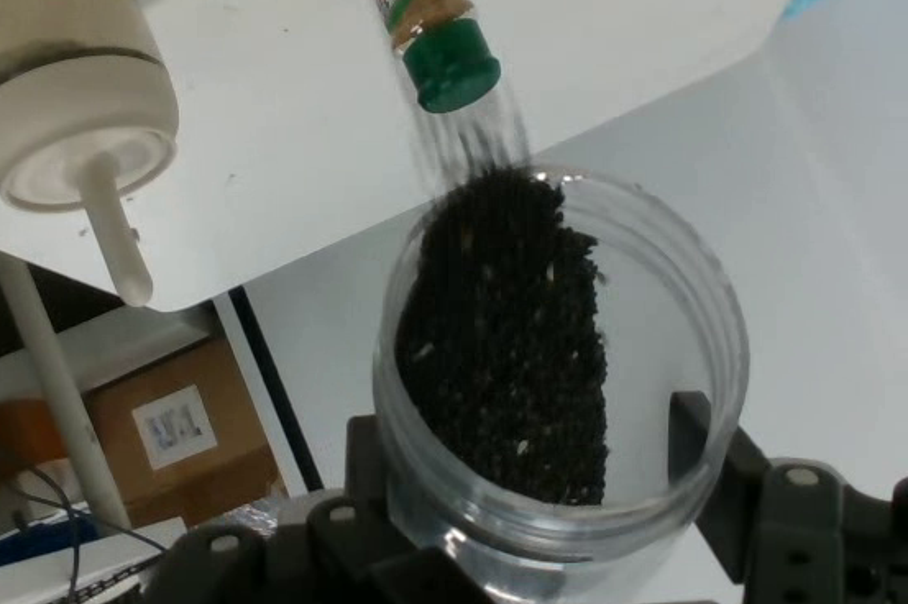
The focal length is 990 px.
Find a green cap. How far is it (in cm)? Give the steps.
Pixel: (454, 68)
Opposite edges: (436, 26), (467, 104)
Size in the image = √((467 − 436)² + (104 − 26)²) = 84 px
Physical size ≈ 3.5 cm
Distance = focal length × physical size ÷ size in the image = 990 × 3.5 ÷ 84 = 41.2 cm
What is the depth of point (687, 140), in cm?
106.9
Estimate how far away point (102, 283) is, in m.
0.781
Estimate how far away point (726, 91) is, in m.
1.056
